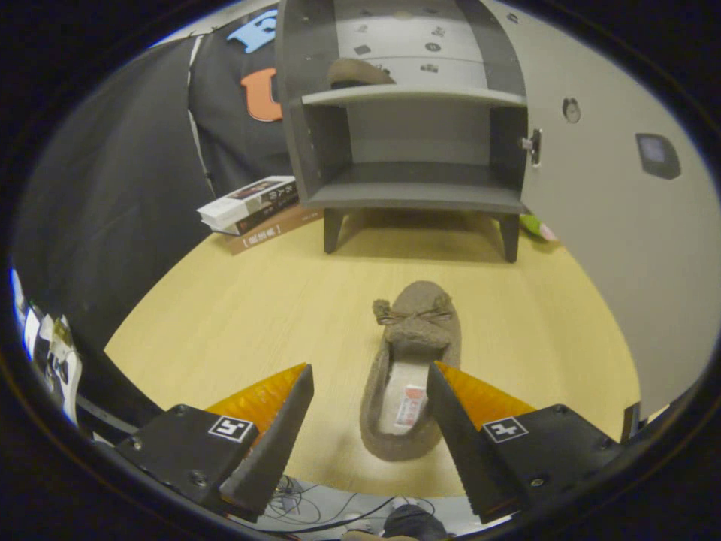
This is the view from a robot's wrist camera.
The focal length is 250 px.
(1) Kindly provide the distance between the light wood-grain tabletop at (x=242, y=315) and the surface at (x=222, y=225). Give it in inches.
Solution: Roughly 9.4 in.
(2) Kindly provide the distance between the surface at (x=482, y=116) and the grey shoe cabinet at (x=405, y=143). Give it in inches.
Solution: Roughly 7.9 in.
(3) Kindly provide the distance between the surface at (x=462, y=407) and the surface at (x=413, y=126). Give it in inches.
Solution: Roughly 22.9 in.
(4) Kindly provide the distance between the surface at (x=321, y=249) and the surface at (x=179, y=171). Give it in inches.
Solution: Roughly 30.2 in.
